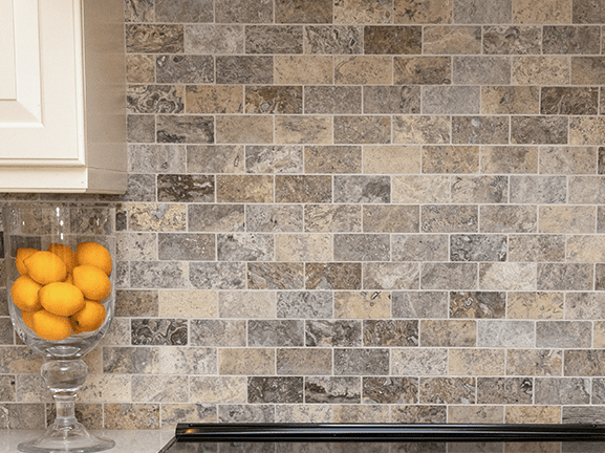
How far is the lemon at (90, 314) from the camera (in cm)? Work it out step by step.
Edge pixels: (72, 316), (105, 316)
Actual size ~ 6.2 cm
Size in the image = 105 - 72 = 33 px
Focal length ~ 880 px
Depth = focal length * actual size / size in the image = 880 * 6.2 / 33 = 165.3 cm
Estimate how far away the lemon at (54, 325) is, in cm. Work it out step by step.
Edge pixels: (32, 318), (73, 331)
Actual size ~ 7.7 cm
Size in the image = sqrt((73 - 32)**2 + (331 - 318)**2) = 43 px
Depth = focal length * actual size / size in the image = 880 * 7.7 / 43 = 157.6 cm
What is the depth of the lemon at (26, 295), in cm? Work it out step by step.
Edge pixels: (25, 275), (25, 310)
Actual size ~ 6.2 cm
Size in the image = 310 - 275 = 35 px
Depth = focal length * actual size / size in the image = 880 * 6.2 / 35 = 155.9 cm
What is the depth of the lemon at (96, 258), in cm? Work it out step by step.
Edge pixels: (76, 258), (111, 258)
Actual size ~ 6.5 cm
Size in the image = 111 - 76 = 35 px
Depth = focal length * actual size / size in the image = 880 * 6.5 / 35 = 163.4 cm
